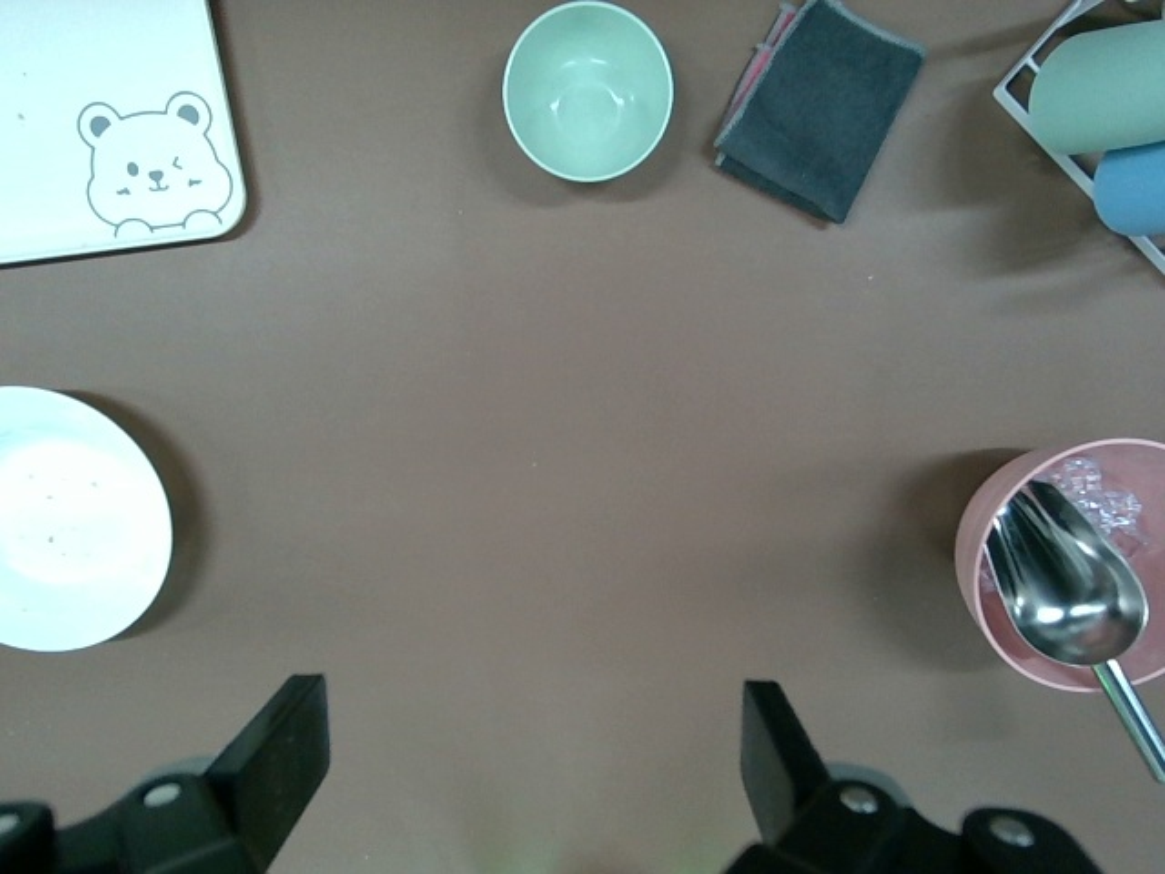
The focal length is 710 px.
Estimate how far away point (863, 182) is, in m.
0.557
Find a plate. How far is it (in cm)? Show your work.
Location: (86, 536)
Edges: (86, 405), (86, 645)
Span in the image = 645 - 405 = 240 px
Actual span ≈ 20.7 cm
Distance = focal length * actual span / span in the image = 710 * 20.7 / 240 = 61.2 cm
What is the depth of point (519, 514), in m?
0.606
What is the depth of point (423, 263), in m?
0.568
